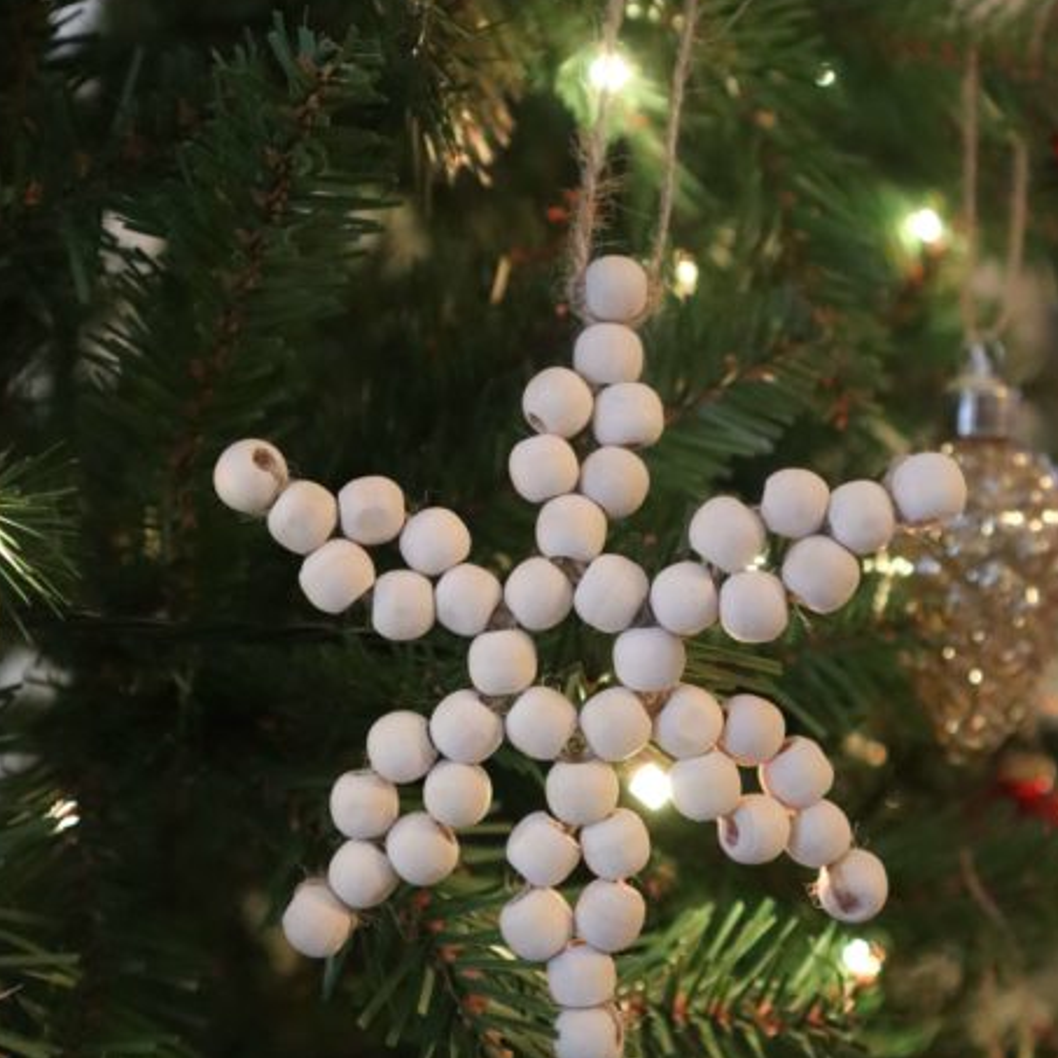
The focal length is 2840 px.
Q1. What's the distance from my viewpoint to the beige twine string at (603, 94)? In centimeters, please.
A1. 46cm

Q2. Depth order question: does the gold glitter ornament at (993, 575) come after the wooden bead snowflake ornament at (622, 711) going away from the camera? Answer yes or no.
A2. Yes

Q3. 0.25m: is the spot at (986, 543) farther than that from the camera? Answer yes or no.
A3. Yes

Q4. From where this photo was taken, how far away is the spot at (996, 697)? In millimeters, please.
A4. 564mm

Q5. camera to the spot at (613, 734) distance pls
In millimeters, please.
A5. 428mm

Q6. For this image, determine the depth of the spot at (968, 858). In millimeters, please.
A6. 578mm

